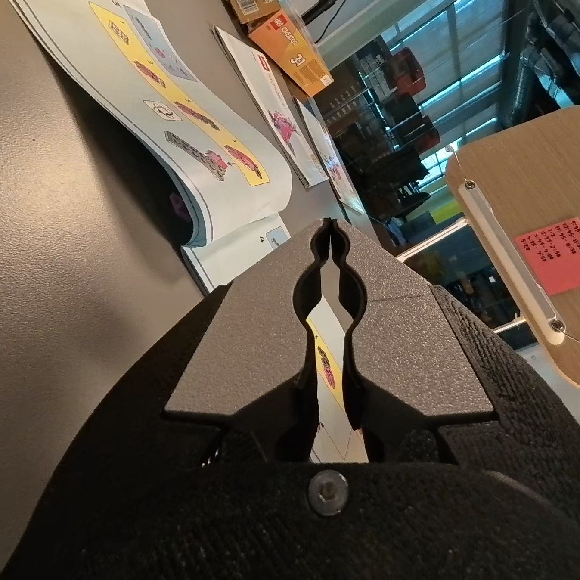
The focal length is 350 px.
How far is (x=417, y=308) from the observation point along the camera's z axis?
0.086 metres

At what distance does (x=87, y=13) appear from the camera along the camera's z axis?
19.3cm

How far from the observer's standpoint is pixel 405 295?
0.295 feet

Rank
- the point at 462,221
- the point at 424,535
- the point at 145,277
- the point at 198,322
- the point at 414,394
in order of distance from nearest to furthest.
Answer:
the point at 424,535 < the point at 414,394 < the point at 198,322 < the point at 145,277 < the point at 462,221

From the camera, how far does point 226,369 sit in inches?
3.05

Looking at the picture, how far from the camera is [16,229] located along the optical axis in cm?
12.0

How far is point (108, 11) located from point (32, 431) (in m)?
0.238

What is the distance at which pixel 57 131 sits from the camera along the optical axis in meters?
0.147

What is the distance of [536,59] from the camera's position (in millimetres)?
3504

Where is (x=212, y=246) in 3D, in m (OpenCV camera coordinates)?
(-0.041, -0.025, 0.195)

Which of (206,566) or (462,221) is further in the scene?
(462,221)

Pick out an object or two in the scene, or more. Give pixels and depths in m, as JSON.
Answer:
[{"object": "orange box", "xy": [294, 54], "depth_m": 0.530}, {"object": "grey table", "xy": [8, 196], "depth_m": 0.121}, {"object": "open instruction booklet", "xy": [151, 89], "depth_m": 0.200}]

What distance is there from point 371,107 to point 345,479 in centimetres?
455.8

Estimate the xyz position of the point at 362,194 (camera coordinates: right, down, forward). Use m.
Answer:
(0.953, -1.234, 4.203)

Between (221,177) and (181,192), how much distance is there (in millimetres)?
30

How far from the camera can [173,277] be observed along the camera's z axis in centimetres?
16.6

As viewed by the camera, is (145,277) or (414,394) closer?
(414,394)

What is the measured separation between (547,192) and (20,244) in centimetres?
49.8
